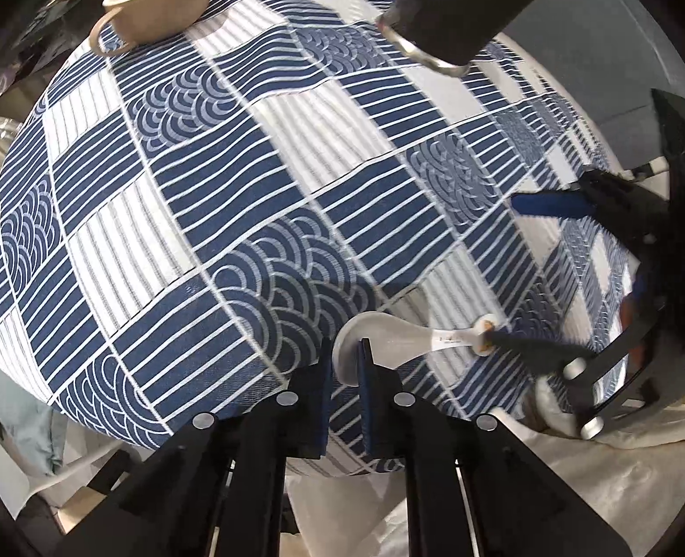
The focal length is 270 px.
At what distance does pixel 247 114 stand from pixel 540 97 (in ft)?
1.616

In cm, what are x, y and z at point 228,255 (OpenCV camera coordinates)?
(-6.0, -1.2, 13.4)

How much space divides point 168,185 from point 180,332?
0.083 metres

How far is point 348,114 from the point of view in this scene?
167 mm

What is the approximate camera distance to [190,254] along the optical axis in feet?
0.418

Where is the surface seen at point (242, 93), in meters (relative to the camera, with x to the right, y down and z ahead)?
(-0.068, -0.126, 0.145)

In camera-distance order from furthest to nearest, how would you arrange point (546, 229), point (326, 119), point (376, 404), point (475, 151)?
point (546, 229), point (475, 151), point (326, 119), point (376, 404)

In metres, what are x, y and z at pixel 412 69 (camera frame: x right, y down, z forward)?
(0.067, -0.201, 0.197)

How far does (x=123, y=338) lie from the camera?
0.109 meters

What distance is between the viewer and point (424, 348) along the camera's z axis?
0.530 feet

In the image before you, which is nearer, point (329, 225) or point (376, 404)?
point (376, 404)

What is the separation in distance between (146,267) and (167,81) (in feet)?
0.463

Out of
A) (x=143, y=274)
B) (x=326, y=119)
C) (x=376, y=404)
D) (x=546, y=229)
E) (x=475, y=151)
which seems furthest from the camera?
(x=546, y=229)

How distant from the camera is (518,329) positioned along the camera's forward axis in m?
0.195

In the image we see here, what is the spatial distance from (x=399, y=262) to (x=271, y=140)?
0.110 m

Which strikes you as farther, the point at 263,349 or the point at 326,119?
the point at 326,119

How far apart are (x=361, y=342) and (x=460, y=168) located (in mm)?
165

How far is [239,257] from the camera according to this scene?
13.6cm

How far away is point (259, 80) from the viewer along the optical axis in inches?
5.87

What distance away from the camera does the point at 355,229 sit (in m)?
0.158

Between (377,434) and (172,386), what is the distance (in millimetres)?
112

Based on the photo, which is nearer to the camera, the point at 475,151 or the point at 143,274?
the point at 143,274

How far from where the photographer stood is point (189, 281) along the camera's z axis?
126 mm
